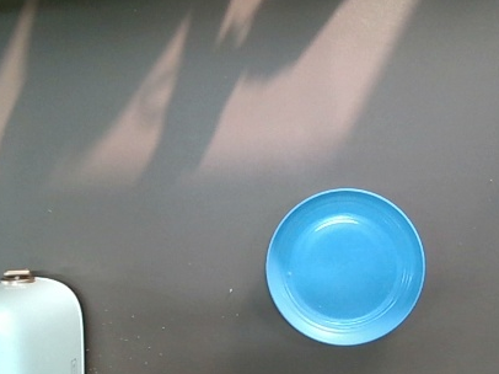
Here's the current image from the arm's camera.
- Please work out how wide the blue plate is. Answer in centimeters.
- 19.8 cm
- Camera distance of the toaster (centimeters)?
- 47.3 cm
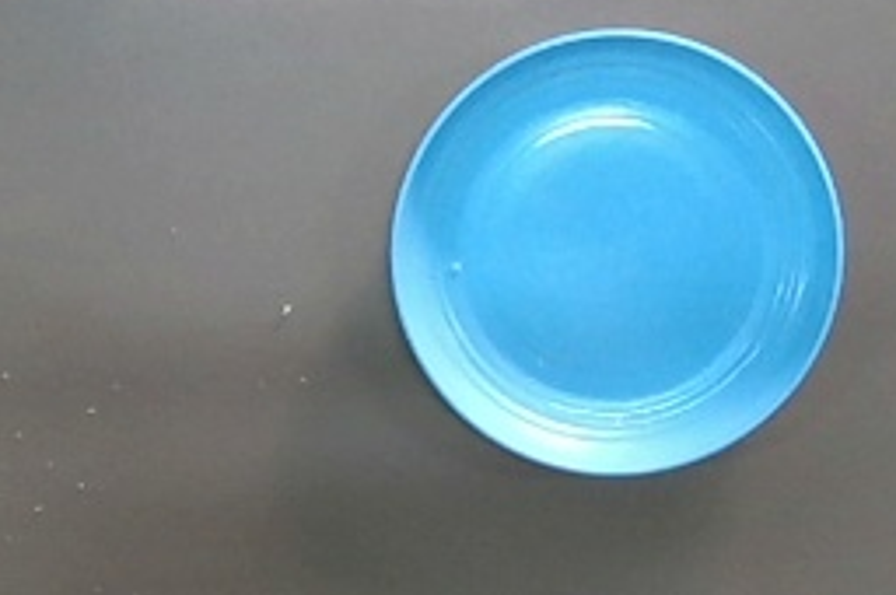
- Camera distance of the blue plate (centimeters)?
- 61.5 cm
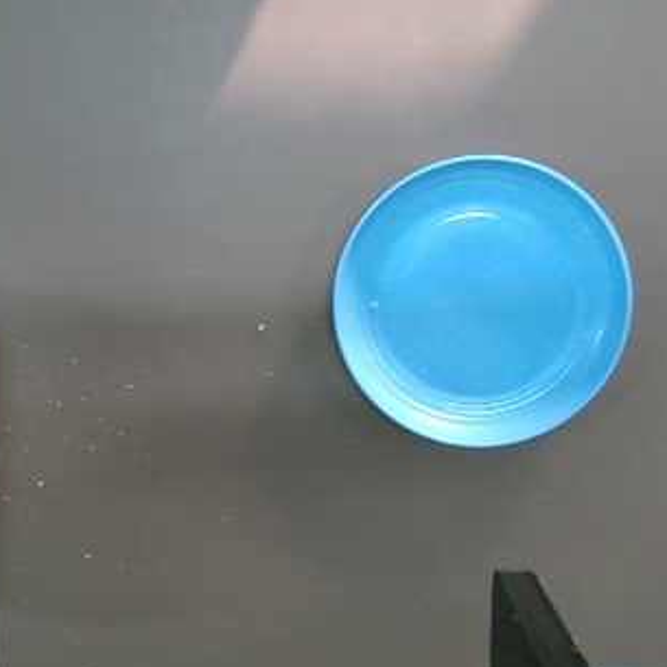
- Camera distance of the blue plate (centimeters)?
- 58.3 cm
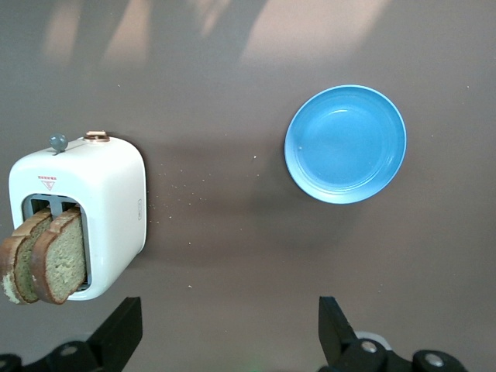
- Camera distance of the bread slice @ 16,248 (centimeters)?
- 35.4 cm
